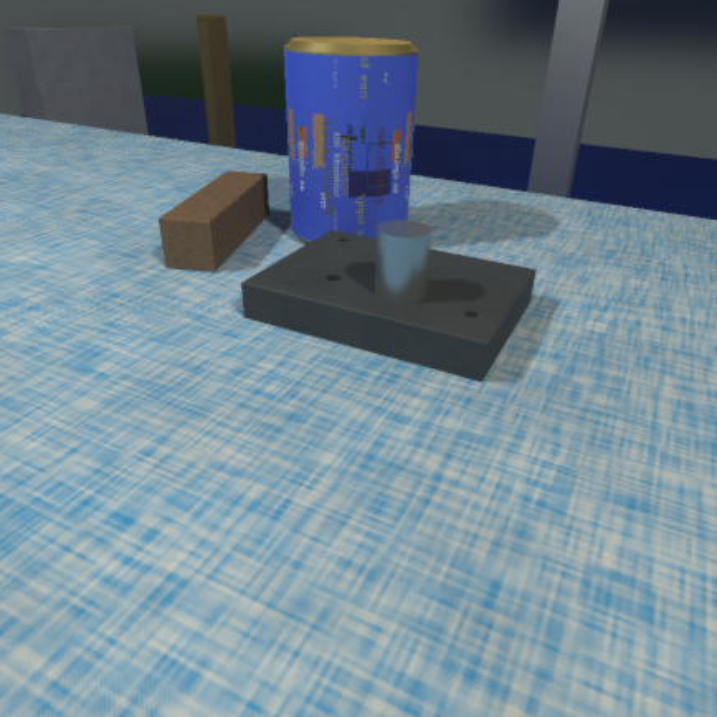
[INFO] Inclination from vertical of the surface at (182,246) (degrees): 0
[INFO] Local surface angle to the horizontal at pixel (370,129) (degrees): 90
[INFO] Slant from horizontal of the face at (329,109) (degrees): 90
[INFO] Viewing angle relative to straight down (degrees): 59
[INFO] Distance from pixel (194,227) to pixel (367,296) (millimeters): 112
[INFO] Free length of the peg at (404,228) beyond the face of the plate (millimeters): 29
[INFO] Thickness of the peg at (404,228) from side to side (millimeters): 23
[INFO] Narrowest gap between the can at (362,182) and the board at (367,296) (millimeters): 10
